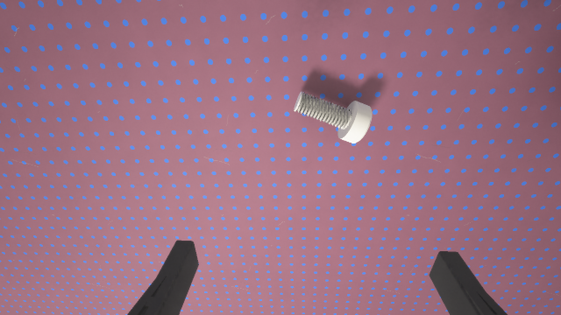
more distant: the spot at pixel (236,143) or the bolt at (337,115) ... the spot at pixel (236,143)
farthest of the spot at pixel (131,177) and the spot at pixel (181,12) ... the spot at pixel (131,177)
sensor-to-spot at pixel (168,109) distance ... 21.1 cm
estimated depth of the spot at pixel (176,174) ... 24.2 cm
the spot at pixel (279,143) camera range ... 22.1 cm
